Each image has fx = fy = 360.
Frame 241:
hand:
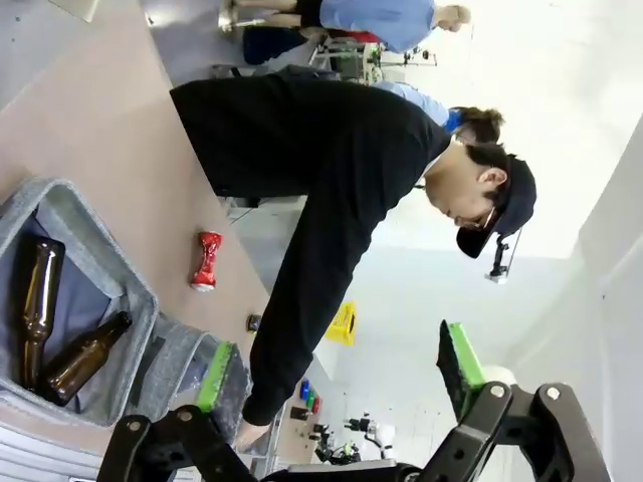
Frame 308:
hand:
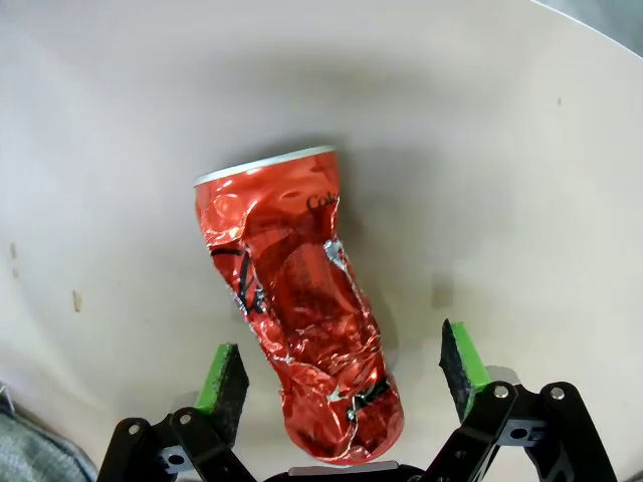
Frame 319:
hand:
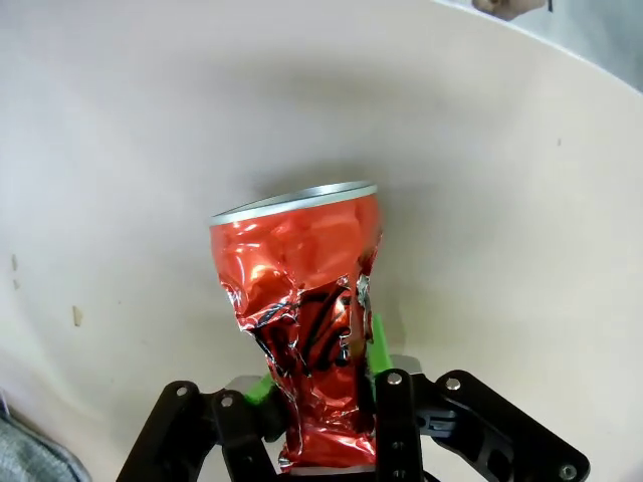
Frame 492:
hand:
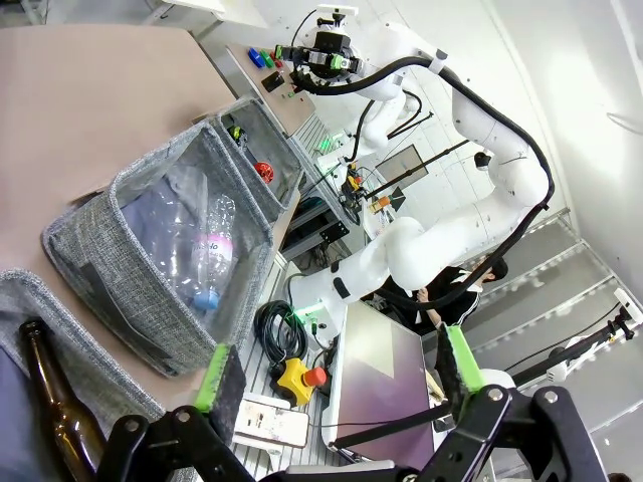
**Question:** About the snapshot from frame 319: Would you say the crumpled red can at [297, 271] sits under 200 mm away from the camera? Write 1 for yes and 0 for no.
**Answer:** 1

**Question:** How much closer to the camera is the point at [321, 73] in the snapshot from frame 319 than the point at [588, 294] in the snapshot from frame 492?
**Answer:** 2823 mm

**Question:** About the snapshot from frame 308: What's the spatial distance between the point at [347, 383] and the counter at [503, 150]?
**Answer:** 115 mm

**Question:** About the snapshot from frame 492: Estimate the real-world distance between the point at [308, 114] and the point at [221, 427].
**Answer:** 2560 mm

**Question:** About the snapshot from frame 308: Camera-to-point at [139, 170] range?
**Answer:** 149 mm

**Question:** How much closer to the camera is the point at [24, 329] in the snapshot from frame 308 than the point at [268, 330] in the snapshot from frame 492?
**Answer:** 624 mm

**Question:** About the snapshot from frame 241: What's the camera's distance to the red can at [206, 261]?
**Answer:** 733 mm

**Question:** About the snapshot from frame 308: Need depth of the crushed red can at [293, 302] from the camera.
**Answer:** 116 mm

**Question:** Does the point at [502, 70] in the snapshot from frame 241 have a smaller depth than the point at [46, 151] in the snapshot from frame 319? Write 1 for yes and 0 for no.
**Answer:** 0

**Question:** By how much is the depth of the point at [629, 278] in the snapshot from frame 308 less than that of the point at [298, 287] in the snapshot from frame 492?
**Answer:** 812 mm

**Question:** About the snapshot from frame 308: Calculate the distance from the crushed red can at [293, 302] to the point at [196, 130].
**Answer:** 85 mm

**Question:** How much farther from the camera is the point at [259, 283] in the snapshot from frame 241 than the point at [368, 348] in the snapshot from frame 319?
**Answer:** 982 mm

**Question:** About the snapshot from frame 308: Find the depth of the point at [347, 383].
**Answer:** 127 mm

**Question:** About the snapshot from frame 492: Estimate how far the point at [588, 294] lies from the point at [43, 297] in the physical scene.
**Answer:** 4016 mm

